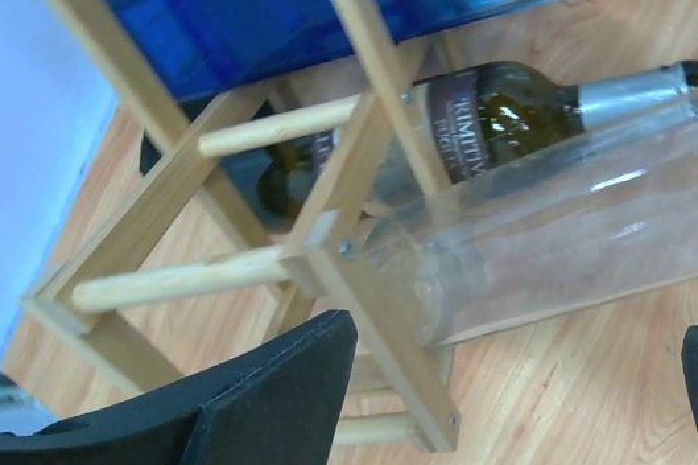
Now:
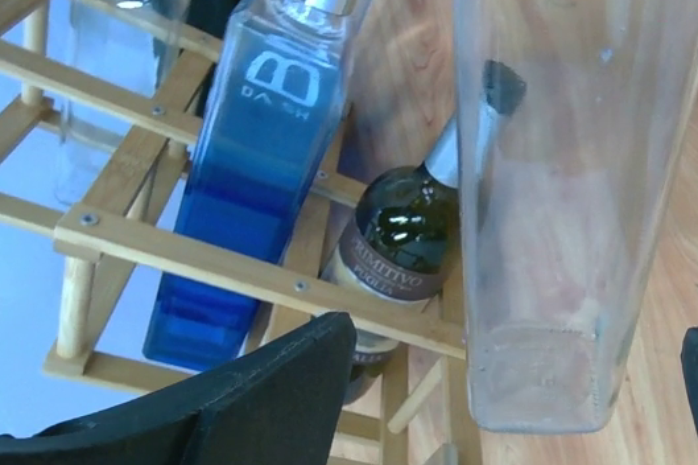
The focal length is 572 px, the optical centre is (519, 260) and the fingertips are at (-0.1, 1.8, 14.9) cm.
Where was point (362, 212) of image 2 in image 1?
[481, 80]
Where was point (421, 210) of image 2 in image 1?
[532, 122]
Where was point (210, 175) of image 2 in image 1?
out of view
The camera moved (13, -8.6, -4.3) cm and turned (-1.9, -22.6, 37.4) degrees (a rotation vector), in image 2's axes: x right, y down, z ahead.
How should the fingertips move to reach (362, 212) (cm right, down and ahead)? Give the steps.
In image 1: (481, 80)
Lens distortion: small
With the camera's turn undone = (481, 80) rotated by (1.9, 22.6, -37.4) degrees = (584, 47)
Disparity in x = 584 - 362 = 222 px
Pixels from centre = 584 - 519 = 65 px
Depth = (focal length · move right - pixels from centre · move ahead) / disparity = (572 · 13 - 65 · (-4.3)) / 222 = (7436 - (-279.5)) / 222 = 7715.5 / 222 = 34.8 cm
Right of the camera = (x - centre x) · depth / focal length = (362 - 519) · 34.8 / 572 = -9.6 cm
Down from the camera = (y - centre y) · depth / focal length = (212 - 260) · 34.8 / 572 = -2.9 cm
Offset = (right, down, depth) - fingertips = (-9.6, -2.9, 34.8) - (-0.1, 1.8, 14.9) = (-9.5, -4.7, 19.9) cm
Is that point where the fingertips would close? no
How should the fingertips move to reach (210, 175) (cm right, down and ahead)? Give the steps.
In image 1: out of view, so can't triangulate
Estimated depth ≈ 30.9 cm
Right of the camera ≈ -16.9 cm
Down from the camera ≈ -4.7 cm
Offset = (right, down, depth) - fingertips = (-16.9, -4.7, 30.9) - (-0.1, 1.8, 14.9) = (-16.8, -6.5, 16.0) cm
Is that point where the fingertips would close? no
